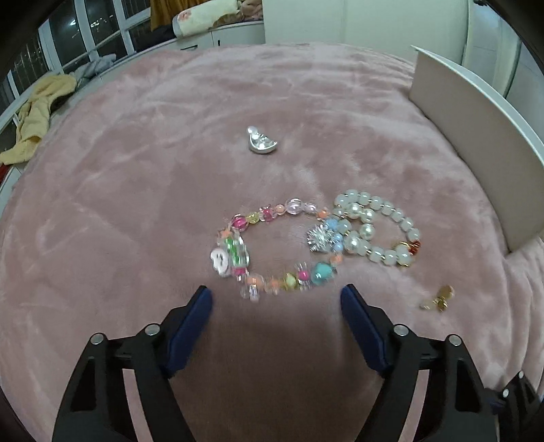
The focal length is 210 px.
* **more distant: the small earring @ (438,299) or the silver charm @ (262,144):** the silver charm
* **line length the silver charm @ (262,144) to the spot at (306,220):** 7.7 centimetres
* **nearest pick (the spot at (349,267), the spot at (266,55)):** the spot at (349,267)
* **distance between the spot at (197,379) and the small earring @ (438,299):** 16.3 centimetres
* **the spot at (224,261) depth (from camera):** 12.4 centimetres
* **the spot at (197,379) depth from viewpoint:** 8.9 centimetres
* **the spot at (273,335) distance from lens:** 10.4 centimetres
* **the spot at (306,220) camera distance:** 13.9 centimetres
